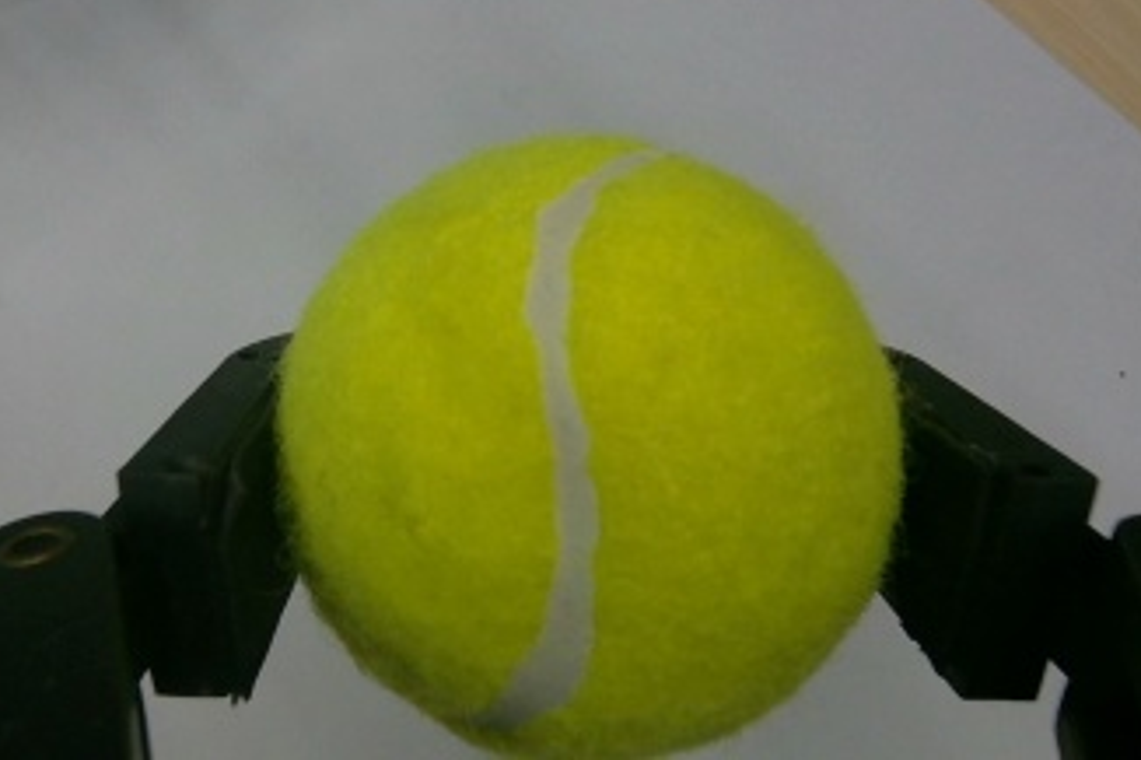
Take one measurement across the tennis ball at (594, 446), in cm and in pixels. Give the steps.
Real size ≈ 5.8 cm
Opposite edges: (281, 446), (897, 446)
Size in the image = 897 − 281 = 616 px
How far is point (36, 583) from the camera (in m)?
0.060
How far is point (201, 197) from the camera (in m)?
0.226
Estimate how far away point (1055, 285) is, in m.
0.223
